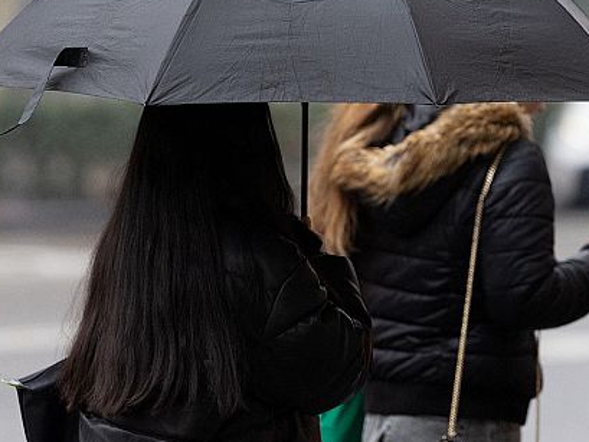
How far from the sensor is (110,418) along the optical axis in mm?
6519

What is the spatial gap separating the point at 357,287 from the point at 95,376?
0.69m

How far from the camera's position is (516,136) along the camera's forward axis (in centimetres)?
843

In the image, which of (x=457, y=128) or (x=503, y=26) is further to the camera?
(x=457, y=128)

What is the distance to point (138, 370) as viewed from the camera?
253 inches

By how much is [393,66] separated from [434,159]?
183 cm

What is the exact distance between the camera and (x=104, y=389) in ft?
21.3

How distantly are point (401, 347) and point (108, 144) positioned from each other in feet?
99.1

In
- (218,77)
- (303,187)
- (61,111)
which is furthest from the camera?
(61,111)

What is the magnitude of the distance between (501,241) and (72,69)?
1.78 meters

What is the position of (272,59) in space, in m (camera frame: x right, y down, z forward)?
(-0.04, -0.28, 6.39)

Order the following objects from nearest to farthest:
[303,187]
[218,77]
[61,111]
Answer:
[218,77]
[303,187]
[61,111]

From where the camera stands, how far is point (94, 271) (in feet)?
22.0

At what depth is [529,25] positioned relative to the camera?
698cm

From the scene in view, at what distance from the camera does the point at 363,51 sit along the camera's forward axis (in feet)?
21.4

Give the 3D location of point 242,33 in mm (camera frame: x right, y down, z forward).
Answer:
(-92, -332, 6422)

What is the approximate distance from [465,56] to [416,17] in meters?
0.17

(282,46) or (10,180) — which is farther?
(10,180)

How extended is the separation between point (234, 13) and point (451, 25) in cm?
49

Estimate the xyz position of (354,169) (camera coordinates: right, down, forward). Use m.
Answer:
(0.14, -0.12, 8.56)

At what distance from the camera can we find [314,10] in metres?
6.54

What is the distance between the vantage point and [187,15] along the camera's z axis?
6430mm

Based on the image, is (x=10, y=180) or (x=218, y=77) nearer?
(x=218, y=77)
